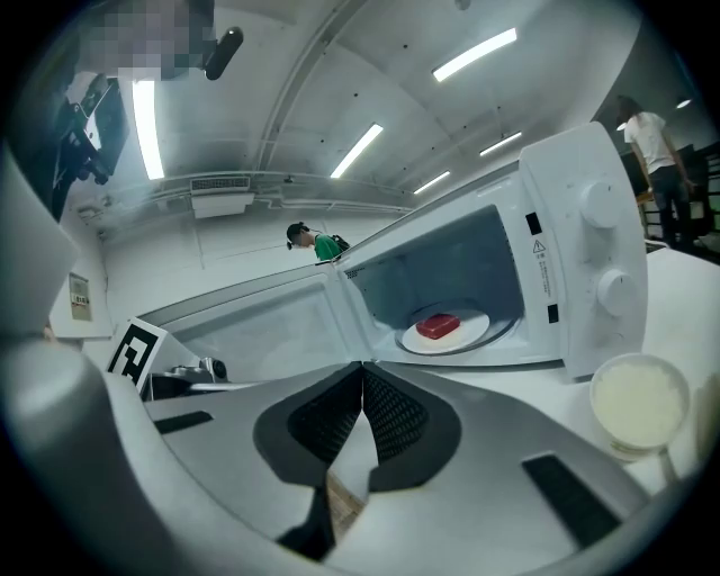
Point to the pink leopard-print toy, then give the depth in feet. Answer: No pink leopard-print toy in view.
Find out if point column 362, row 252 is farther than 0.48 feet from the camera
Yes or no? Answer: Yes.
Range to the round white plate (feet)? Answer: 0.7
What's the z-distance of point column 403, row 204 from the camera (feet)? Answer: 17.4
